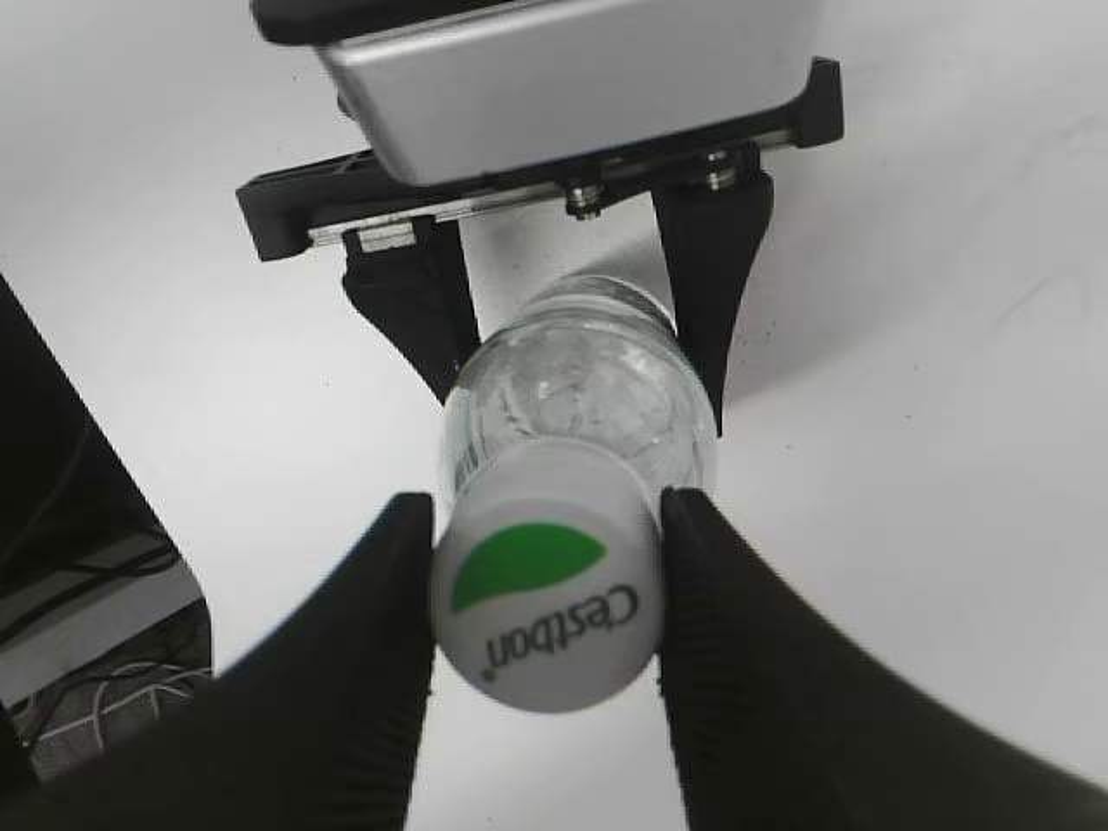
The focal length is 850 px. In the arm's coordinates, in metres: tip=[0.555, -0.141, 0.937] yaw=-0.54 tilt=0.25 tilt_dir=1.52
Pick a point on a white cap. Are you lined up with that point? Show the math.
White cap: pixel (546, 598)
Going straight down, the gripper lands at: (550, 561)
Offset right in the picture ≈ 0.002 m
Offset up in the picture ≈ 0.005 m, ignoring height (the point only appears below the landing spot because of the viewpoint)
Picture right, in the arm's axes = (cos(yaw), sin(yaw)) = (cos(-0.54), sin(-0.54)) = (0.858, -0.514)
Picture up, in the arm's axes = (-sin(yaw), cos(yaw)) = (0.514, 0.858)
Move = offset right * picture right + offset up * picture up = 0.002 * (0.858, -0.514) + 0.005 * (0.514, 0.858) = (0.004, 0.003) m
Goal = tip + move = (0.555, -0.141) + (0.004, 0.003) = (0.559, -0.138) m
Length of the move = sqrt(0.004^2 + 0.003^2) = 0.005 m
Lined up (within 0.02 m)? 0.005 < 0.02, so yes
